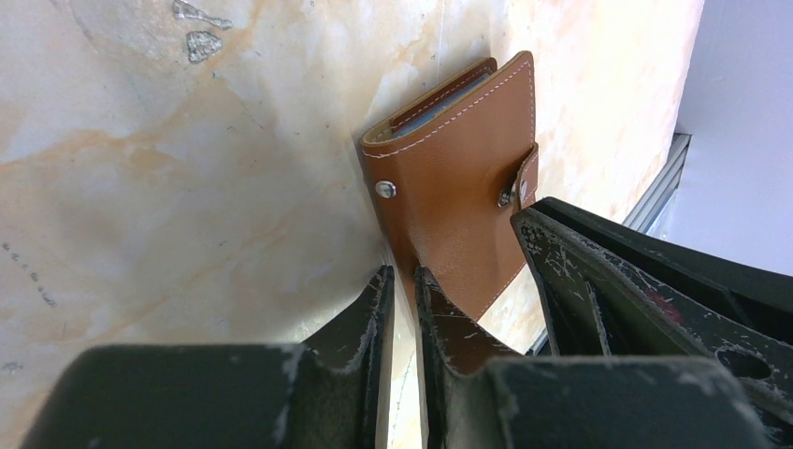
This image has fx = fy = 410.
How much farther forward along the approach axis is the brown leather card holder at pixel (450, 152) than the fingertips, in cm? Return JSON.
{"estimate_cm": 2.5}

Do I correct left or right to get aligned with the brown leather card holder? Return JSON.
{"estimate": "right"}

